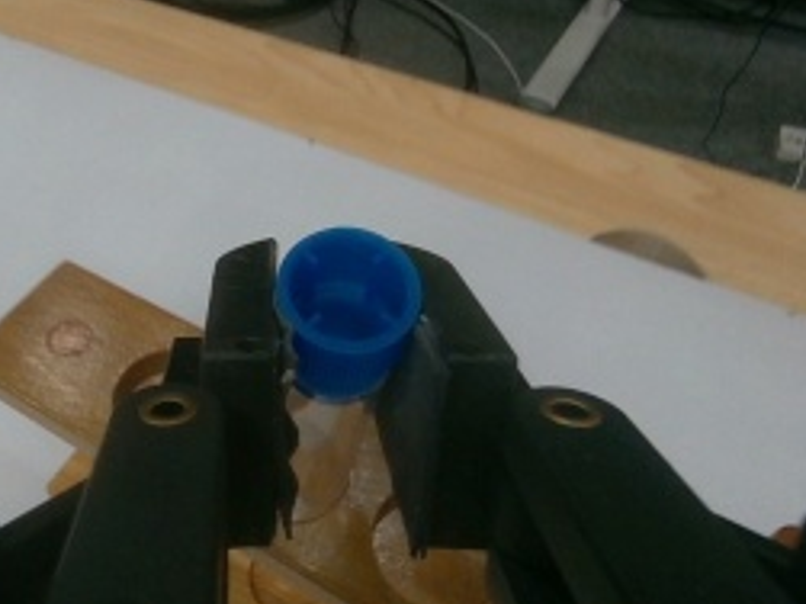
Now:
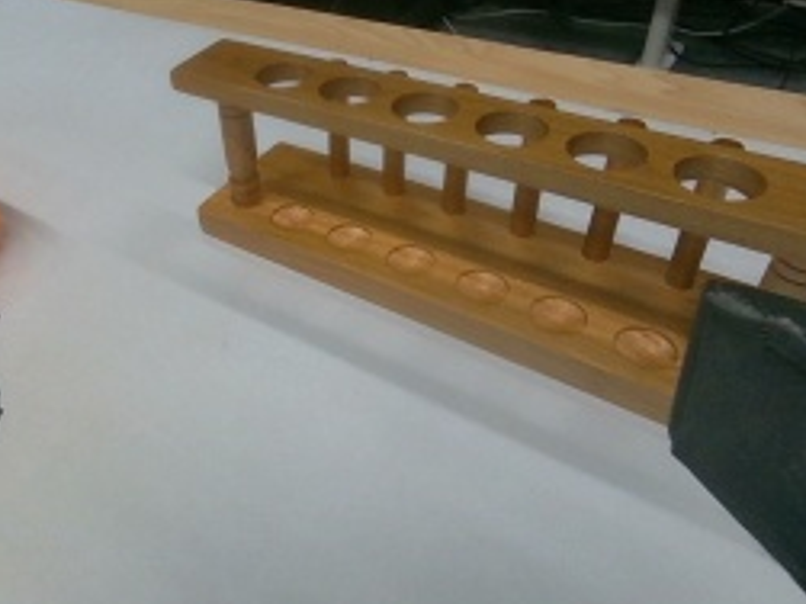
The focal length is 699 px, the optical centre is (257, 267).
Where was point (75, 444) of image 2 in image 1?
out of view
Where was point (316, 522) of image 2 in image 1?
out of view
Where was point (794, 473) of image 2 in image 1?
on the gripper
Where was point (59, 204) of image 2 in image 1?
out of view
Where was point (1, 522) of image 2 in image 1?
out of view
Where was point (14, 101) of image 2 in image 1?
out of view
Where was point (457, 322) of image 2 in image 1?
out of view
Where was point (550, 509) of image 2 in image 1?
out of view
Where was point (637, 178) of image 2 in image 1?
out of view
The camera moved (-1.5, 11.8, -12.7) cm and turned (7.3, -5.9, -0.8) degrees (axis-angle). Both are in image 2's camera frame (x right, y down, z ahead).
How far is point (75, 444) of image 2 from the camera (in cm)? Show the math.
Match in image 1: out of view, so can't triangulate
Estimated depth ≈ 25.5 cm
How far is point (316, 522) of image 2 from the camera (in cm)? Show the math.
Match in image 1: out of view, so can't triangulate
Estimated depth ≈ 22.2 cm
